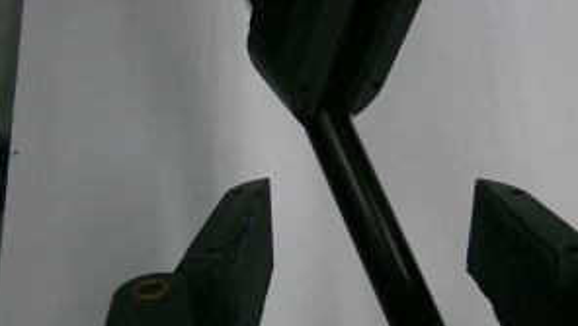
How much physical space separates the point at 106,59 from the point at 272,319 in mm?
128

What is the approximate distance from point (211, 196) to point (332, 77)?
93 mm

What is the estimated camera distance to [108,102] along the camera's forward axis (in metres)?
0.180

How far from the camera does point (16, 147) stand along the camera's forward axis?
166mm

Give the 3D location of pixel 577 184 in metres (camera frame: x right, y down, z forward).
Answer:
(0.193, 0.014, 0.264)

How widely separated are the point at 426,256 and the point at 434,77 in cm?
10.4

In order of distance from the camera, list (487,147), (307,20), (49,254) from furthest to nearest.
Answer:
(487,147) > (49,254) > (307,20)

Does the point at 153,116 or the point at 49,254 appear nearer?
the point at 49,254

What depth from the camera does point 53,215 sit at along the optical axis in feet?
0.537

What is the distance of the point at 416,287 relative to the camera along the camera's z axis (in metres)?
0.090

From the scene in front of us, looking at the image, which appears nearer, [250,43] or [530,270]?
[530,270]

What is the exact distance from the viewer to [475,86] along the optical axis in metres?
0.252

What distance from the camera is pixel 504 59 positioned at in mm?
266

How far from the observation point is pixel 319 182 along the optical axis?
202mm

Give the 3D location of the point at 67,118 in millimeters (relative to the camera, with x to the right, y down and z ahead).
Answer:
(-84, -17, 174)

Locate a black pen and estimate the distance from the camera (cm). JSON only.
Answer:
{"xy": [381, 252], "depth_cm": 9.3}

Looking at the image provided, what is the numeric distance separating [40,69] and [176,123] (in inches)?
2.08

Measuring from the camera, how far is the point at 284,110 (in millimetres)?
205
